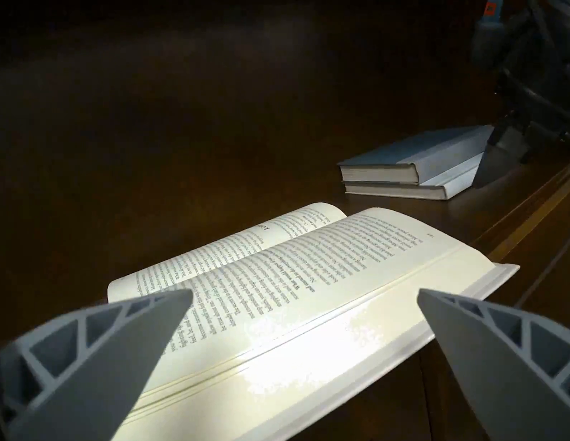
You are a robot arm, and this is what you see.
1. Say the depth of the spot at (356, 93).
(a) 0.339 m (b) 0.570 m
b
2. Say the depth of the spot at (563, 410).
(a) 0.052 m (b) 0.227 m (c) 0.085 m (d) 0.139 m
a
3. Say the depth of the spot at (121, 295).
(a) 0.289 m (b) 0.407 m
a
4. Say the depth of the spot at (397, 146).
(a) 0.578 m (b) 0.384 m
a
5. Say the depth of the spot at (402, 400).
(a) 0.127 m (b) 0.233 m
b
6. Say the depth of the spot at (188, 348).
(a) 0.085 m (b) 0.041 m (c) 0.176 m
c
